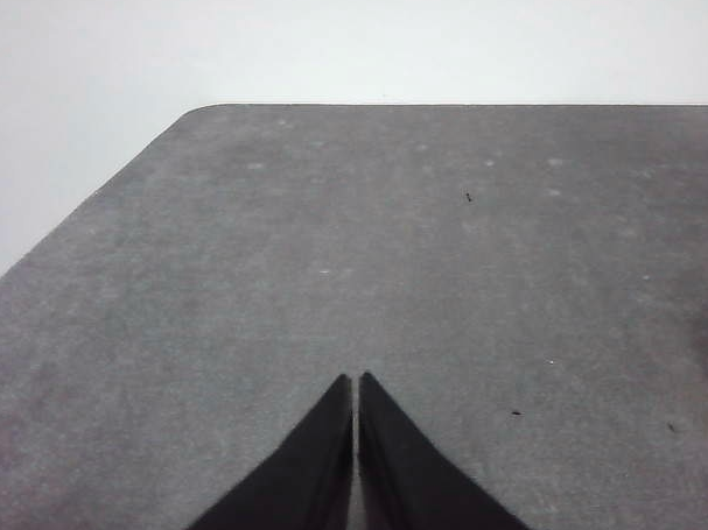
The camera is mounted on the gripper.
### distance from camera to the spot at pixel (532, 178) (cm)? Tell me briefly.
Estimated at 49.7 centimetres.

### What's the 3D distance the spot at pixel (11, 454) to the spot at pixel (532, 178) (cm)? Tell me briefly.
Close to 44.4 centimetres.

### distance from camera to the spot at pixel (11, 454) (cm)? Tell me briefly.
It's 24.9 centimetres away.

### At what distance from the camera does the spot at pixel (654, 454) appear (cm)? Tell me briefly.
That's 24.3 centimetres.

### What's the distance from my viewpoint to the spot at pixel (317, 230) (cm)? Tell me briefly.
42.3 centimetres from the camera.

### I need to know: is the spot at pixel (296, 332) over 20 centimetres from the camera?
Yes

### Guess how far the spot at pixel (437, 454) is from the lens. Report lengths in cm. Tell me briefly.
Depth: 8.6 centimetres.

